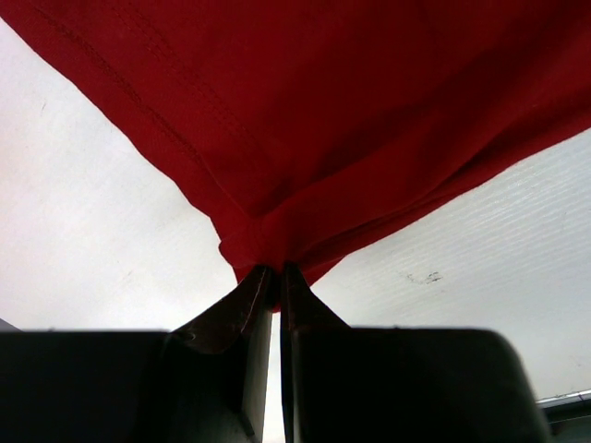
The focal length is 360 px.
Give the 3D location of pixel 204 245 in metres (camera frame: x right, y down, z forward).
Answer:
(-0.048, 0.010, 0.197)

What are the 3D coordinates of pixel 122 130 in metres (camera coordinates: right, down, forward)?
(-0.074, -0.042, 0.156)

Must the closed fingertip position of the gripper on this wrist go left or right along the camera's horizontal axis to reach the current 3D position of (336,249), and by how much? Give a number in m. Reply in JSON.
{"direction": "right", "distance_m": 0.026}

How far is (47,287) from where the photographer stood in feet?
0.797

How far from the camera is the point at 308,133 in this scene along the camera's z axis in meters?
0.143

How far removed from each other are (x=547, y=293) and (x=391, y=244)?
86 millimetres

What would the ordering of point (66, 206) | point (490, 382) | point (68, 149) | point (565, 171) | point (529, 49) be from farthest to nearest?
point (66, 206) → point (68, 149) → point (565, 171) → point (529, 49) → point (490, 382)

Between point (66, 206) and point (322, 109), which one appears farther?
point (66, 206)

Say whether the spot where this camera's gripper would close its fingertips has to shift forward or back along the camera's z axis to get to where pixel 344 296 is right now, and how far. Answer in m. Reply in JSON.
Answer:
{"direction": "forward", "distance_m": 0.056}

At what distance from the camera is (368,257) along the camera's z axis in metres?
0.186

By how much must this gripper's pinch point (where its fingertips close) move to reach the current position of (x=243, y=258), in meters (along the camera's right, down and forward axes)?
(-0.017, -0.002, 0.019)

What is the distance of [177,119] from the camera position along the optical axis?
0.147 meters

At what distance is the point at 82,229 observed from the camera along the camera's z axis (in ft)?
0.669

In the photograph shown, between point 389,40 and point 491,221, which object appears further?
point 491,221

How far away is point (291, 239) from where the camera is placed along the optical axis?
0.153 metres

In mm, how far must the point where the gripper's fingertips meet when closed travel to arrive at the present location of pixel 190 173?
59

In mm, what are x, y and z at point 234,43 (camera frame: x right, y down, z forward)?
(-20, -65, 127)

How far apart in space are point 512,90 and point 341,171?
0.064 m

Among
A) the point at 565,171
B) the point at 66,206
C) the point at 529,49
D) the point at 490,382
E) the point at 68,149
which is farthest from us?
the point at 66,206

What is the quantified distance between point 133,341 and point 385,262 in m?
0.165

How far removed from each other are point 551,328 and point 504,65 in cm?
15.4

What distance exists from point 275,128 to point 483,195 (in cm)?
9.4

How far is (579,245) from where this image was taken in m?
0.164

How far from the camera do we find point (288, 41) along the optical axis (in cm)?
12.4

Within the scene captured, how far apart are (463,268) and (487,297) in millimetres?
26

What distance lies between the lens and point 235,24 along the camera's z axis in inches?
4.84

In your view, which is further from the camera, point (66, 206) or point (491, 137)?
point (66, 206)
